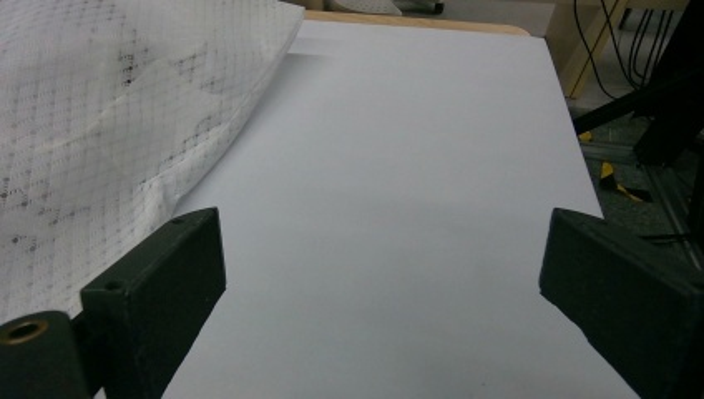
1. How far off is pixel x=136, y=213 from whoever took this picture?
approx. 0.183 metres
2. Measure the straight-line distance from pixel x=364, y=379 to pixel x=136, y=213.
approx. 0.139 metres
3. Give me the range from the camera to pixel x=283, y=321.
approx. 0.144 metres
4. From where this photo was taken, how far away is pixel x=347, y=213?
approx. 0.183 metres
5. Depth-wise, which is further back, pixel x=364, y=379 or pixel x=118, y=371?
pixel x=364, y=379
6. Pixel x=138, y=338 is it farther from camera than pixel x=40, y=173? Return a boolean.
false
